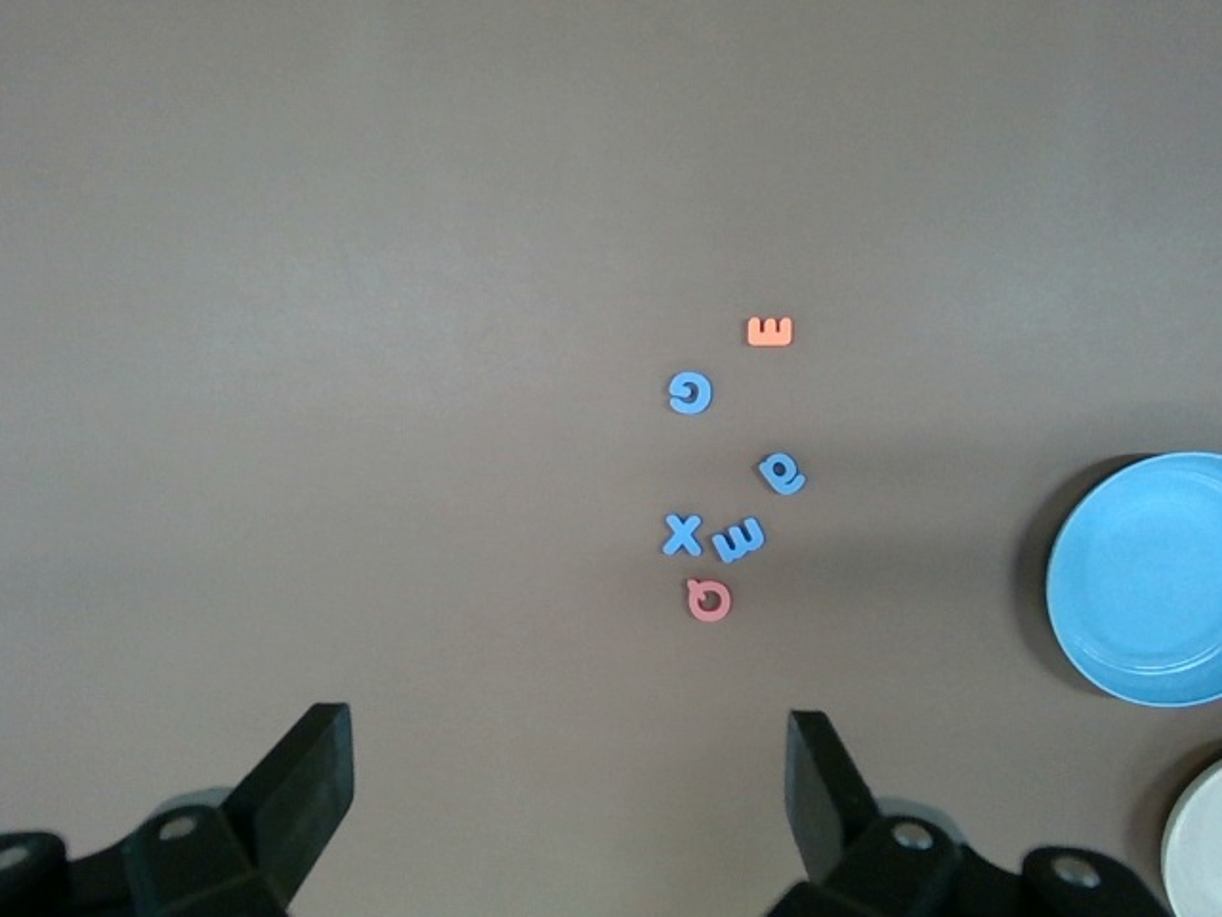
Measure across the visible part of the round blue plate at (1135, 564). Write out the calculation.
Physical span ≈ 18.4 cm
Opposite edges: (1134, 465), (1134, 702)
Apparent span = 702 - 465 = 237 px
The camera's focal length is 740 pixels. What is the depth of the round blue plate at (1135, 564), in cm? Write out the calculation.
Distance = focal length × physical span / apparent span = 740 × 18.4 / 237 = 57.5 cm
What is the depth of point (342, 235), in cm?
55.8
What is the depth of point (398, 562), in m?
0.589
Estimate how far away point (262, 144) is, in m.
0.551
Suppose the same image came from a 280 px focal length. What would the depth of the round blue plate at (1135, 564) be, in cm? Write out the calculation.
Distance = focal length × physical span / apparent span = 280 × 18.4 / 237 = 21.7 cm
